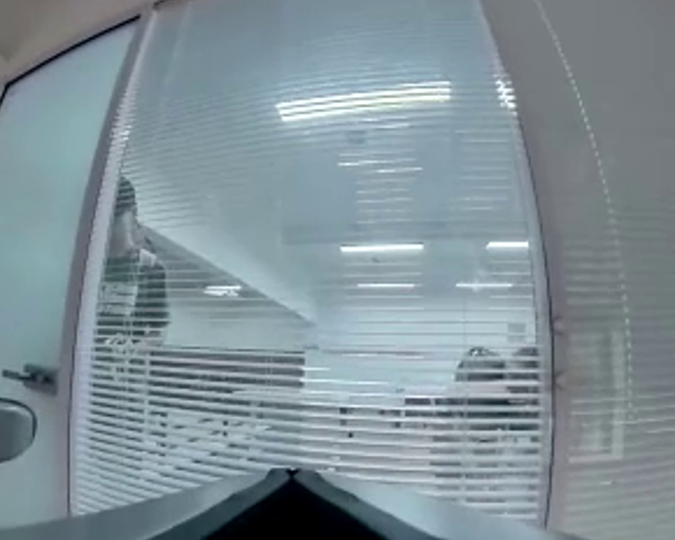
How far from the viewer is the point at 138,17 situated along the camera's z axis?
101.9 centimetres

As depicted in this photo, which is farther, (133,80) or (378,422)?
(133,80)

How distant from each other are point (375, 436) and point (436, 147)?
0.57 metres

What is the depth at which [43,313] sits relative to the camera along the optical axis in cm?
76.2

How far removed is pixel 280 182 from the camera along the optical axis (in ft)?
2.41

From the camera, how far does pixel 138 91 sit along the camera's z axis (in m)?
0.89

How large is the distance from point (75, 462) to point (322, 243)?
80.2cm

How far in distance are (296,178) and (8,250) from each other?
1000mm

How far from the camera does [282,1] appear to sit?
890 millimetres

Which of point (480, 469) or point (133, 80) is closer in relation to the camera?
point (480, 469)

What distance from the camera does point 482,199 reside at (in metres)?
0.66

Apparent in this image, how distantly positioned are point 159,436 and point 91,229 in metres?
0.56

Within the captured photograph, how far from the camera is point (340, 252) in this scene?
2.219 ft

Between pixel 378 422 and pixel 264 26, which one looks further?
pixel 264 26

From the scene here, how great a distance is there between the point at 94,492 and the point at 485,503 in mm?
850

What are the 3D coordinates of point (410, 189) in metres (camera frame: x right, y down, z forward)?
(0.145, -0.158, 0.688)

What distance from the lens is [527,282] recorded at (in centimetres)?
60.5

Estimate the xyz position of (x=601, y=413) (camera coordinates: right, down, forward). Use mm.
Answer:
(467, 237, 520)

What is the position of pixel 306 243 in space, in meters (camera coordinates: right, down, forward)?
(-0.061, -0.054, 0.692)

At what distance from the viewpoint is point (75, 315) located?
0.72 meters

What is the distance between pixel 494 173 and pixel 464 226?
0.432ft
